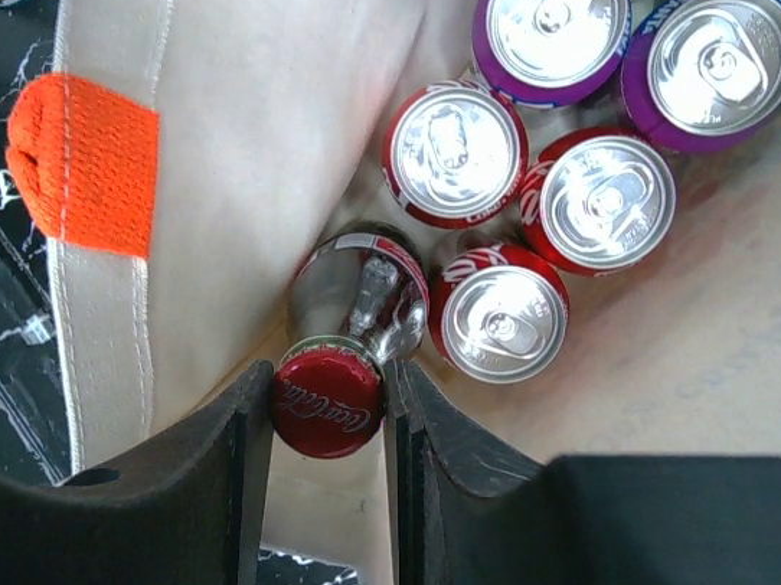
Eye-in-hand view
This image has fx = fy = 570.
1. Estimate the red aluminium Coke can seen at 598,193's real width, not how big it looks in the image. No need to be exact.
approx. 6 cm
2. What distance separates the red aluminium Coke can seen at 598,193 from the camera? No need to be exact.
approx. 23 cm
